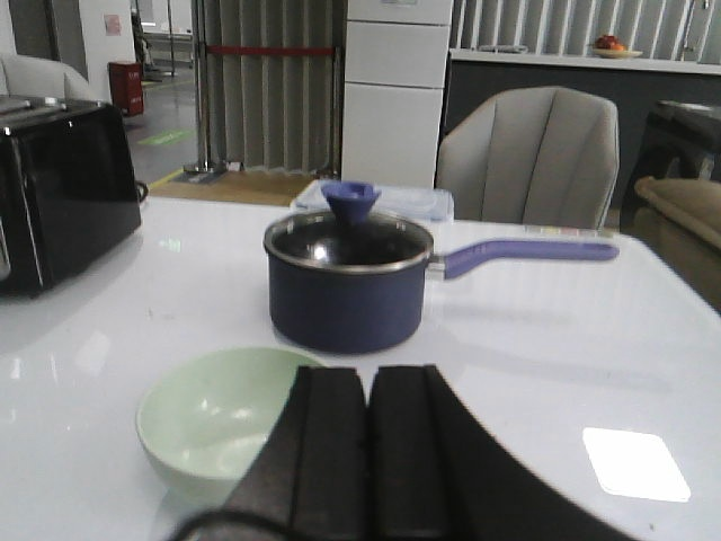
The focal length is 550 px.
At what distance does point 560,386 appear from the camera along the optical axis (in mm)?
500

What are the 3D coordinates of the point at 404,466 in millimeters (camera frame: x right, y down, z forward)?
(7, 32, 86)

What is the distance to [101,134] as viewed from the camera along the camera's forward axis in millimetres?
678

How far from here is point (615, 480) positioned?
0.397m

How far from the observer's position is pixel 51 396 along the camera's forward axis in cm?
45.4

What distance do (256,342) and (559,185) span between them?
1211 millimetres

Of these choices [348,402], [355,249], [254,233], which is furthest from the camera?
[254,233]

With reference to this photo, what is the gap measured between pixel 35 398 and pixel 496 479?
0.471m

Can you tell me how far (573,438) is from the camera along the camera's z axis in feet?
1.431

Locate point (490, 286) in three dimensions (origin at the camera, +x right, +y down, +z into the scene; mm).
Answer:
(166, 36, 689)

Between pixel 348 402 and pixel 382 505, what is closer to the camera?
pixel 382 505

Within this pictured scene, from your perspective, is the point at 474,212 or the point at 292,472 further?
the point at 474,212

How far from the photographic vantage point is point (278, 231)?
56.6 cm

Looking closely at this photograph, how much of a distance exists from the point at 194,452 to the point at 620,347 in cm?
42.2

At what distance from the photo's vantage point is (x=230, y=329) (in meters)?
0.567

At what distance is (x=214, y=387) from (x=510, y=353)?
287mm

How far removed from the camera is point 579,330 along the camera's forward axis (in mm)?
597

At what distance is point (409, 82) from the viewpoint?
3.239 meters

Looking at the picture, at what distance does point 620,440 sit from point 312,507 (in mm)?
434

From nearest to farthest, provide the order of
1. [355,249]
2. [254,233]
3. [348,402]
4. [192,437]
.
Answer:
[348,402], [192,437], [355,249], [254,233]

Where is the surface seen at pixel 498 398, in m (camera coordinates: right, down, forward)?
(0.122, 0.121, 0.480)

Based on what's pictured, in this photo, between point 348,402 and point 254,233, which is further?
point 254,233

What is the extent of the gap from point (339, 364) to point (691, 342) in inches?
14.65
